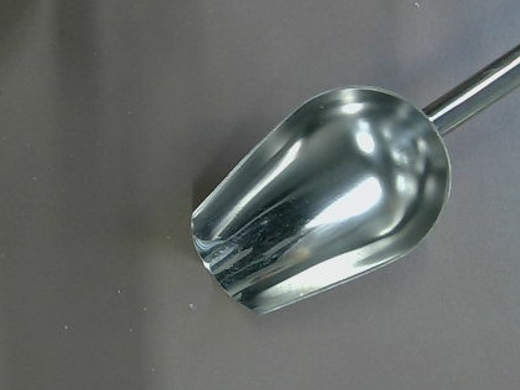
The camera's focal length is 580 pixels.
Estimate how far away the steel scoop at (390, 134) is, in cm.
30.4
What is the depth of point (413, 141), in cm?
31.0
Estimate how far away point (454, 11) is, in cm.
34.6
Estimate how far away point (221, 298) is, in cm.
34.3
